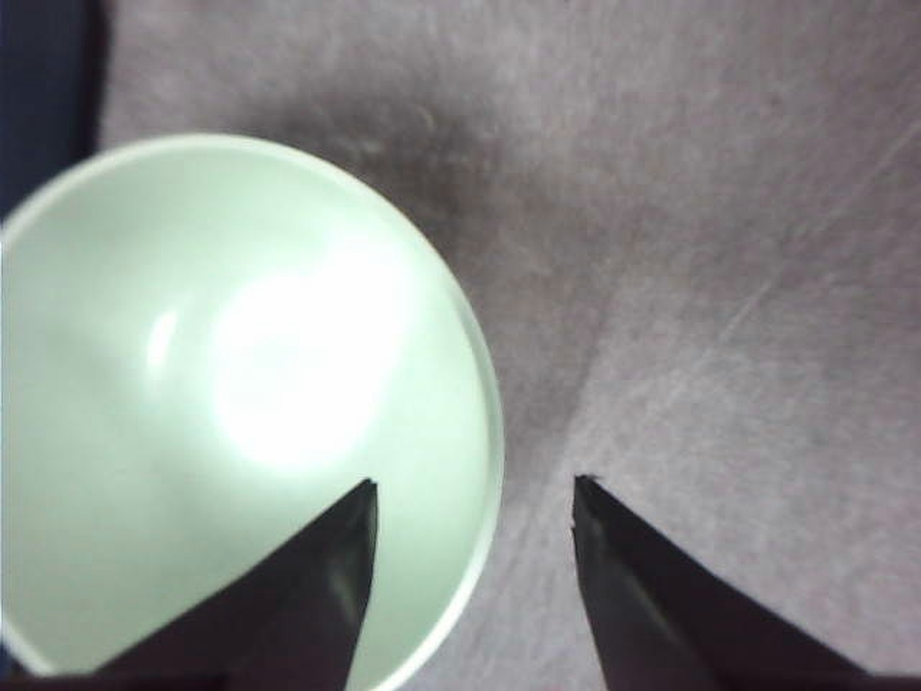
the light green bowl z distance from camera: 204 millimetres
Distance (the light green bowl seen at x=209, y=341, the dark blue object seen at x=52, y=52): 100 millimetres
